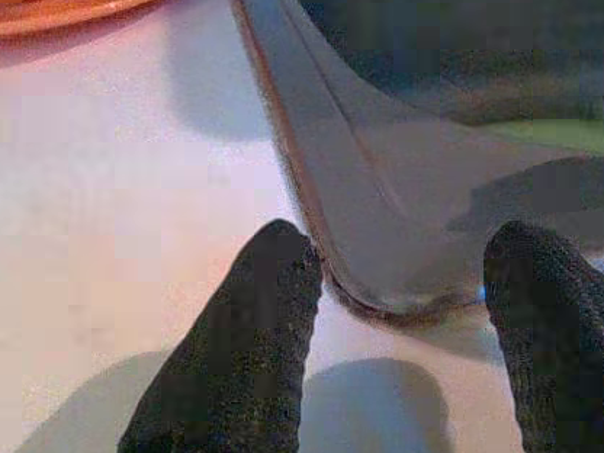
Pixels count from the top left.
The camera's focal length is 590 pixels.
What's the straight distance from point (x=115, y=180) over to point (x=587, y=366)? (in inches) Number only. 5.9
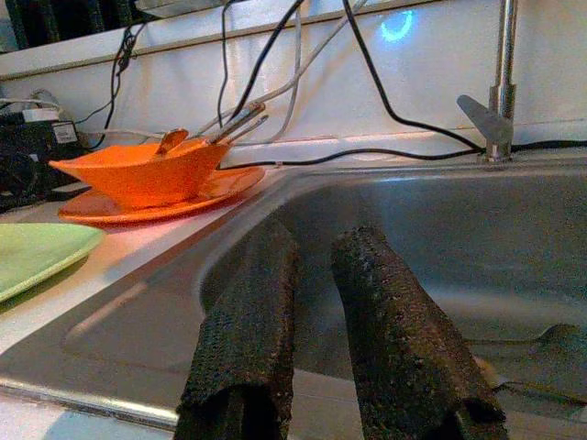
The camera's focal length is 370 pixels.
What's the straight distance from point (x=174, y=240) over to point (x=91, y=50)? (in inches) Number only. 19.3
